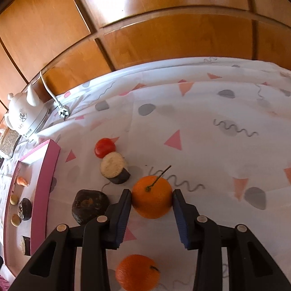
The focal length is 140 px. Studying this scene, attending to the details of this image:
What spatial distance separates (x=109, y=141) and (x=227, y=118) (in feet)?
0.561

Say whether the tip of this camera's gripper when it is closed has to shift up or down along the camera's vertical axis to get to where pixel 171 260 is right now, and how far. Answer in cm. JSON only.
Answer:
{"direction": "down", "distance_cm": 6.2}

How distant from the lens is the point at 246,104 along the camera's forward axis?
0.167 m

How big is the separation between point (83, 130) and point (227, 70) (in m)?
0.323

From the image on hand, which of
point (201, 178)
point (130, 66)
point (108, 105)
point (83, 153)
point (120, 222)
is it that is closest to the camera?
point (120, 222)

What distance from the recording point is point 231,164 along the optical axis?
132 millimetres

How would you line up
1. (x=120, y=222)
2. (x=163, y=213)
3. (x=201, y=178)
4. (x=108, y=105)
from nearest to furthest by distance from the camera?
(x=120, y=222) < (x=163, y=213) < (x=201, y=178) < (x=108, y=105)

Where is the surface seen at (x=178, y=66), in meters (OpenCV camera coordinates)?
(0.072, -0.179, 0.266)

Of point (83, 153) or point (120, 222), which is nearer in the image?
point (120, 222)

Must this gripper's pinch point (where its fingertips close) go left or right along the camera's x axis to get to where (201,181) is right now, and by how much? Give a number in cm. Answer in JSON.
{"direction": "right", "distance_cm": 5.3}

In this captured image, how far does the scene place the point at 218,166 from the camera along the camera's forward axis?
136mm

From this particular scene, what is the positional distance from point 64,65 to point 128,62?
206 mm

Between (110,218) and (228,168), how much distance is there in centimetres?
12.8

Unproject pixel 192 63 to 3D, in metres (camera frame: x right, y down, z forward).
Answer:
(0.107, -0.194, 0.266)

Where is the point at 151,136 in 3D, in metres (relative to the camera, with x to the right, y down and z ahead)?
(0.008, -0.013, 0.190)

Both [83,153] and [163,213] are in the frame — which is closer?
[163,213]

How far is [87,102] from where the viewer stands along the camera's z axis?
1.056 feet

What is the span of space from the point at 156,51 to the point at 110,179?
0.305m

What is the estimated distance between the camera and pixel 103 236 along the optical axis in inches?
2.45

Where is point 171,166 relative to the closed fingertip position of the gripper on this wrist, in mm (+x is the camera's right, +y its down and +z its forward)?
(23, -23, 29)

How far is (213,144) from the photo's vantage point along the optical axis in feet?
0.504

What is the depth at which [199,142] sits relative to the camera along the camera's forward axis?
161mm

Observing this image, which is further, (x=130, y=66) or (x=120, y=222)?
(x=130, y=66)

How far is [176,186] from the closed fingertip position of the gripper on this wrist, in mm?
30

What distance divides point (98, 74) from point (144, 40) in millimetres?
171

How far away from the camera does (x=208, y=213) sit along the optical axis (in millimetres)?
111

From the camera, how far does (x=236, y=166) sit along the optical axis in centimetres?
12.9
